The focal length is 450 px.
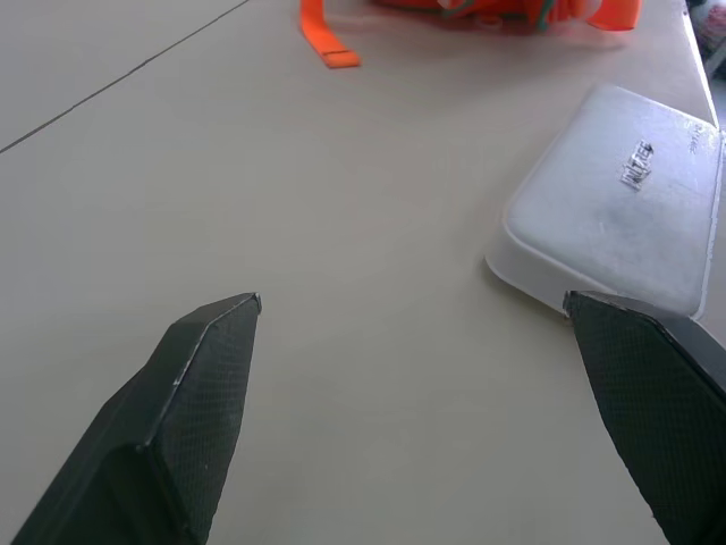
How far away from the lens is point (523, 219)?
7.34 inches

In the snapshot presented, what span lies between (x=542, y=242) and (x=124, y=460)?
0.167m

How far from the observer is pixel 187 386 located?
64 millimetres

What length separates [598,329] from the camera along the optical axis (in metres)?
0.089

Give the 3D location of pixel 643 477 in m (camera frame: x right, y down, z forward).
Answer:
(0.047, 0.034, 0.073)

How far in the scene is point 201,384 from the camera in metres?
0.068

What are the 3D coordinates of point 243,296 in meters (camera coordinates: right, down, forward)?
(-0.026, 0.005, 0.098)

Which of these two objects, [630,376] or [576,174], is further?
[576,174]

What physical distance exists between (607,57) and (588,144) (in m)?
0.228

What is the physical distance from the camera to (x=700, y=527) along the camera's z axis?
6.2 centimetres

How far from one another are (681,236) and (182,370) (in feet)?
0.697

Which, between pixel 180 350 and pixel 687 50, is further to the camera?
pixel 687 50

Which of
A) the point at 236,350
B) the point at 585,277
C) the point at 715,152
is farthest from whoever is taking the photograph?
the point at 715,152

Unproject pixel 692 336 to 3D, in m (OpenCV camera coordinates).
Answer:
(0.051, 0.010, 0.069)

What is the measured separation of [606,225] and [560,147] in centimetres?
5.5

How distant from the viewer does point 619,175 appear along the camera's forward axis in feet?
0.704

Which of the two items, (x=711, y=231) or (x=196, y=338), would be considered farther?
(x=711, y=231)

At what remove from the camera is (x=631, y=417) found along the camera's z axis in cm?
7.6

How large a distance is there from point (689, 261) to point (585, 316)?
12.8 cm

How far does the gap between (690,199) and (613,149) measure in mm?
43

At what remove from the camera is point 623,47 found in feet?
1.342

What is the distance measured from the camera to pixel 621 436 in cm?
8.0

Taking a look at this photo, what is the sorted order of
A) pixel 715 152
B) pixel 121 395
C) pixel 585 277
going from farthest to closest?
pixel 715 152, pixel 585 277, pixel 121 395
